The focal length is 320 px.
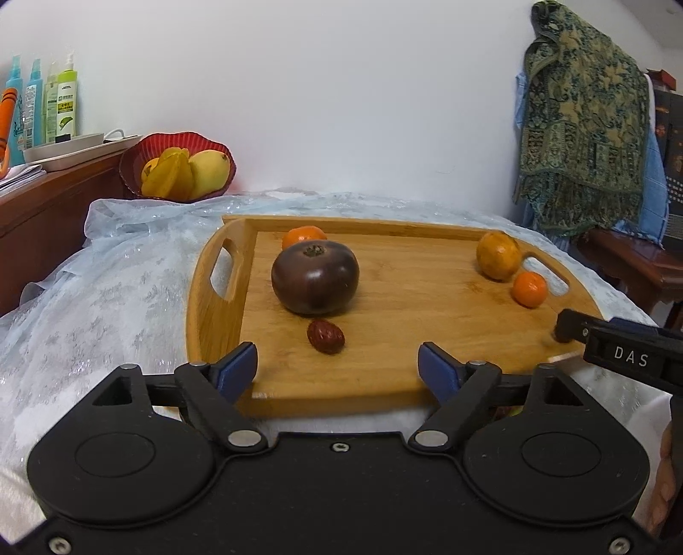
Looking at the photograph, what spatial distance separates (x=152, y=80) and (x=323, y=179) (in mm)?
463

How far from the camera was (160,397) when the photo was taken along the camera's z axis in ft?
0.279

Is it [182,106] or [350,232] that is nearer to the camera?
[350,232]

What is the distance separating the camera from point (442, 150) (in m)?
0.694

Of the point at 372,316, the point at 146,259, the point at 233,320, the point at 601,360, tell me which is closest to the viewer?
the point at 601,360

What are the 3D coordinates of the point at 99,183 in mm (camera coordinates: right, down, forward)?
(-387, -137, 392)

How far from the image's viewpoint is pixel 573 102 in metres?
0.540

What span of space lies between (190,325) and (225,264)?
0.394 ft

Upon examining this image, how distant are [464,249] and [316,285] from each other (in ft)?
0.779

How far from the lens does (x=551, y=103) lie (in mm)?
601

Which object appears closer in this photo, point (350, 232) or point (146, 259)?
point (146, 259)

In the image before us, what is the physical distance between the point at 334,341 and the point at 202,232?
24.9cm

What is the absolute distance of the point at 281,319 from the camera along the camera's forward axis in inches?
8.88

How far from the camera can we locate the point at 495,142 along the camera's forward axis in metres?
0.699

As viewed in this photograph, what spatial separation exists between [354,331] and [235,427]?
16.4 cm

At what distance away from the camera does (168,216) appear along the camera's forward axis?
374 millimetres

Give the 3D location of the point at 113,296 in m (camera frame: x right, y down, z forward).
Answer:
(-0.207, 0.025, 0.237)

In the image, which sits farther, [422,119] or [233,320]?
[422,119]

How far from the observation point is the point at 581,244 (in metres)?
0.639

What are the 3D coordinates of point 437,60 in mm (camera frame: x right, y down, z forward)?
(223, -475, 591)

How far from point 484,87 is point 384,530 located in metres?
0.841

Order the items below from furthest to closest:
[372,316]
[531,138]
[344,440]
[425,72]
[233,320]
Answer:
[531,138], [425,72], [372,316], [233,320], [344,440]

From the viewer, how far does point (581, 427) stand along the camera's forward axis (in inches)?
2.01
